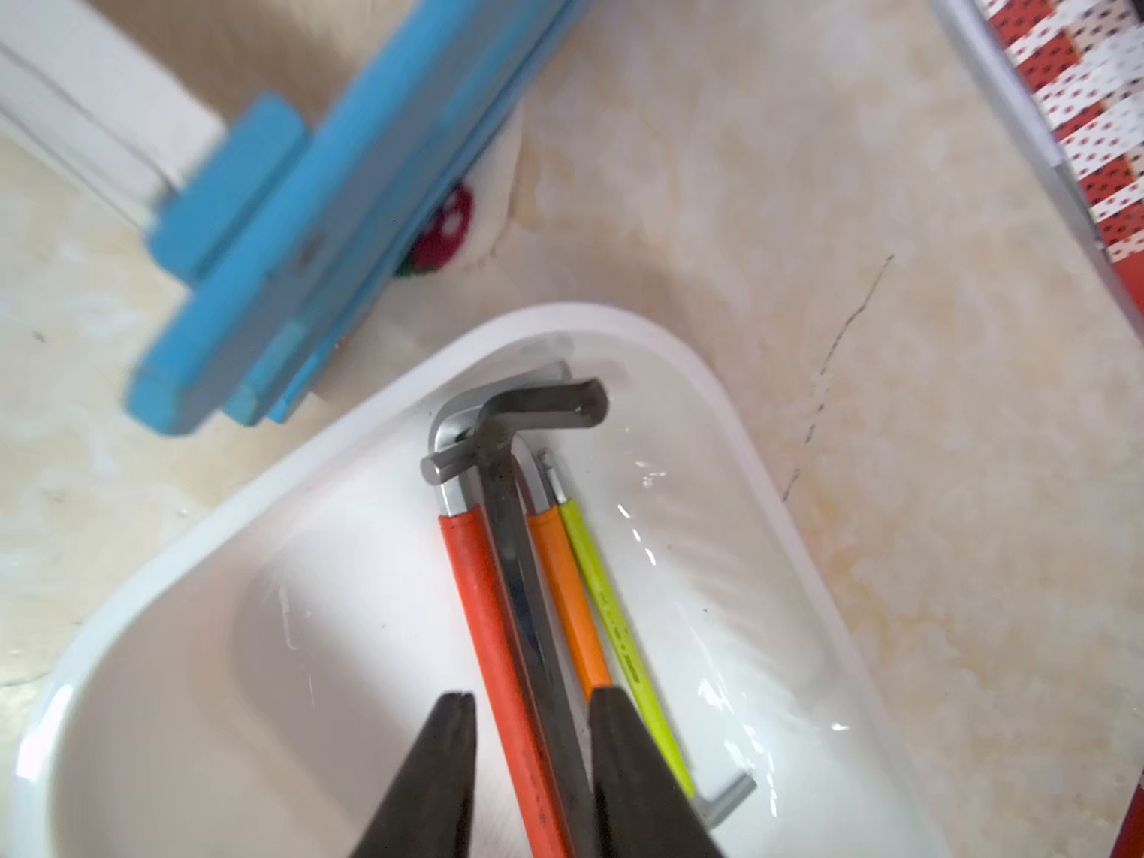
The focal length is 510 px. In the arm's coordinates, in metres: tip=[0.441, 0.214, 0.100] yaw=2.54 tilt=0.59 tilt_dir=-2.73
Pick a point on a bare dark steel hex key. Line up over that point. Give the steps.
Bare dark steel hex key: pixel (531, 593)
Where the gripper would land: (449, 609)
Offset right in the picture ≈ 0.022 m
Offset up in the picture ≈ 0.009 m
Picture right, in the arm's axes = (cos(yaw), sin(yaw)) = (cos(2.54), sin(2.54)) = (-0.824, 0.566)
Picture up, in the arm's axes = (-sin(yaw), cos(yaw)) = (-0.566, -0.824)
Move = offset right · picture right + offset up · picture up = 0.022 · (-0.824, 0.566) + 0.009 · (-0.566, -0.824) = (-0.023, 0.005) m
New position = tip + move = (0.441, 0.214) + (-0.023, 0.005) = (0.418, 0.219) m
Distance to move = √((-0.023)² + 0.005²) = 0.024 m
Lined up before moving (within 0.02 m)? 0.024 ≥ 0.02, so no
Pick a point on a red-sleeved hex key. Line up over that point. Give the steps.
Red-sleeved hex key: pixel (493, 616)
Where the gripper would land: (449, 609)
Offset right in the picture ≈ 0.012 m
Offset up in the picture ≈ 0.000 m
Picture right, in the arm's axes = (cos(yaw), sin(yaw)) = (cos(2.54), sin(2.54)) = (-0.824, 0.566)
Picture up, in the arm's axes = (-sin(yaw), cos(yaw)) = (-0.566, -0.824)
Move = offset right · picture right + offset up · picture up = 0.012 · (-0.824, 0.566) + 0.000 · (-0.566, -0.824) = (-0.010, 0.007) m
New position = tip + move = (0.441, 0.214) + (-0.010, 0.007) = (0.431, 0.221) m
Distance to move = √((-0.010)² + 0.007²) = 0.012 m
Lined up before moving (within 0.02 m)? 0.012 < 0.02, so yes
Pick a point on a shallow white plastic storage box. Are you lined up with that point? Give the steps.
Shallow white plastic storage box: pixel (581, 321)
Where the gripper would land: (449, 609)
Offset right in the picture ≈ 0.016 m
Offset up in the picture ≈ 0.076 m
Picture right, in the arm's axes = (cos(yaw), sin(yaw)) = (cos(2.54), sin(2.54)) = (-0.824, 0.566)
Picture up, in the arm's axes = (-sin(yaw), cos(yaw)) = (-0.566, -0.824)
Move = offset right · picture right + offset up · picture up = 0.016 · (-0.824, 0.566) + 0.076 · (-0.566, -0.824) = (-0.056, -0.054) m
New position = tip + move = (0.441, 0.214) + (-0.056, -0.054) = (0.385, 0.160) m
Distance to move = √((-0.056)² + (-0.054)²) = 0.078 m
Lined up (within 0.02 m)? 0.078 ≥ 0.02, so no
